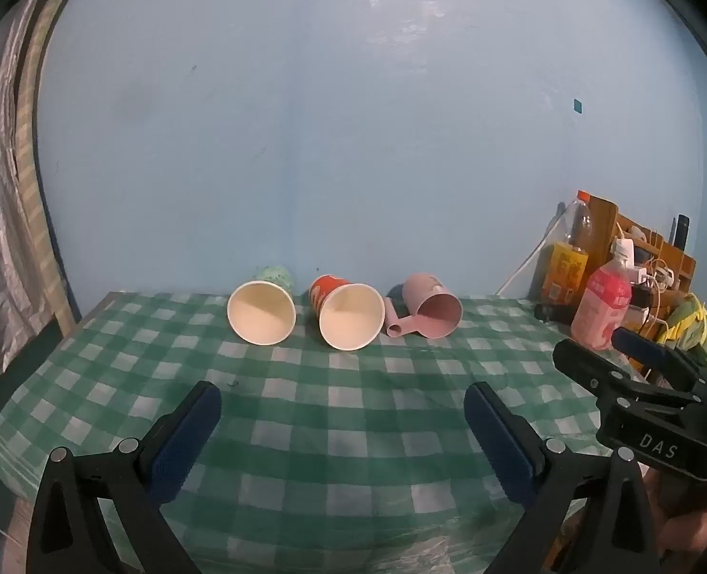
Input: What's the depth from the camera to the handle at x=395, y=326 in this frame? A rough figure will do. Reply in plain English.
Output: The handle at x=395, y=326 sits 42 cm from the camera.
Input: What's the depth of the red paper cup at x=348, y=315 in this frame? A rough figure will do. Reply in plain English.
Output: The red paper cup at x=348, y=315 sits 41 cm from the camera.
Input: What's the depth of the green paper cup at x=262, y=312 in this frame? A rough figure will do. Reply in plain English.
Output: The green paper cup at x=262, y=312 sits 39 cm from the camera.
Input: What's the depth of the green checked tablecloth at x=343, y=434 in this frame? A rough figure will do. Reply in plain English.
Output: The green checked tablecloth at x=343, y=434 sits 25 cm from the camera.
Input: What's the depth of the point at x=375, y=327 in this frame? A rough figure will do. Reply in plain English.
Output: The point at x=375, y=327 sits 39 cm from the camera.
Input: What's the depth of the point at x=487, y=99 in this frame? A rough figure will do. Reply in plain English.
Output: The point at x=487, y=99 sits 41 cm from the camera.
